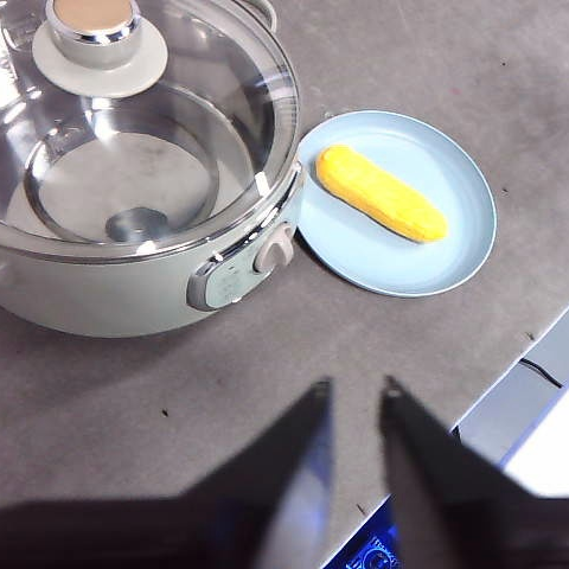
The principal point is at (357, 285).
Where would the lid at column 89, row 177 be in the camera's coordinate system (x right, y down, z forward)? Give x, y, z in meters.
(-0.200, -0.080, 0.403)
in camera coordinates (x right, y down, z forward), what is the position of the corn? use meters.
(-0.010, -0.098, 0.476)
